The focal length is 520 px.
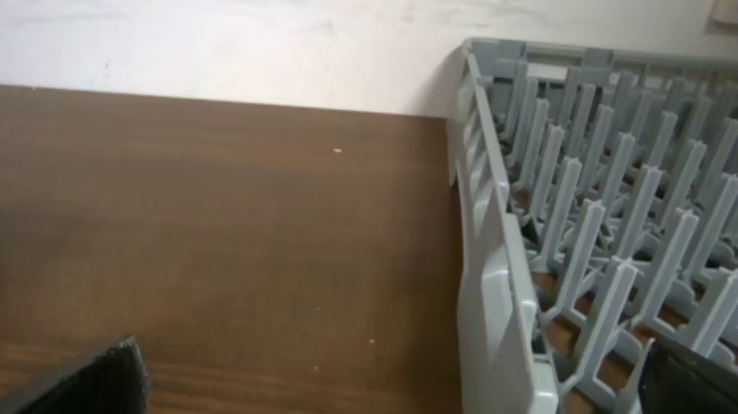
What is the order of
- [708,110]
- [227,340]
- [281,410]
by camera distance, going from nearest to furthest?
1. [281,410]
2. [227,340]
3. [708,110]

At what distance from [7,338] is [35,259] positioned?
0.076m

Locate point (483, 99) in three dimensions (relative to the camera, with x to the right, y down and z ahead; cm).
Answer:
(9.1, -8.5, 40.0)

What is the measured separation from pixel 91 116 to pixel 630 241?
1.814 feet

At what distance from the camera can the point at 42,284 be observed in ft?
1.166

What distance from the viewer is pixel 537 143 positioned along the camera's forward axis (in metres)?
0.496

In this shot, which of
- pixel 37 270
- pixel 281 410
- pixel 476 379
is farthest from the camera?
pixel 37 270

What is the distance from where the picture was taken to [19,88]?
626mm

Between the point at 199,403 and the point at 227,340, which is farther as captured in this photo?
the point at 227,340

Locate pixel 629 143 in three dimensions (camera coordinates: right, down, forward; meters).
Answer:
(0.220, -0.053, 0.423)

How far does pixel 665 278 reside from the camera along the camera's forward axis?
318mm

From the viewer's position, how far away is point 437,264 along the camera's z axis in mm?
395

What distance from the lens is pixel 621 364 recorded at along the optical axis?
12.41 inches

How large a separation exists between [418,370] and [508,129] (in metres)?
0.339

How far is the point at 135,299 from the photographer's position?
1.143 feet

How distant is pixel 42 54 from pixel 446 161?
49.2cm

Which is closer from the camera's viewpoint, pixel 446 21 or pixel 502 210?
pixel 502 210

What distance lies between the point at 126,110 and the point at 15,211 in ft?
0.666

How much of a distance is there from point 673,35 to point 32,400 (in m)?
0.659

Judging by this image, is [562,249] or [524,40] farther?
[524,40]

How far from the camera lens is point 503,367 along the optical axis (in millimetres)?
217

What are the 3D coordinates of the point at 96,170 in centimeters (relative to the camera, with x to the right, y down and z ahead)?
(-25.0, -3.4, 47.8)

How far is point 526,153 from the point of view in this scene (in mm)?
501
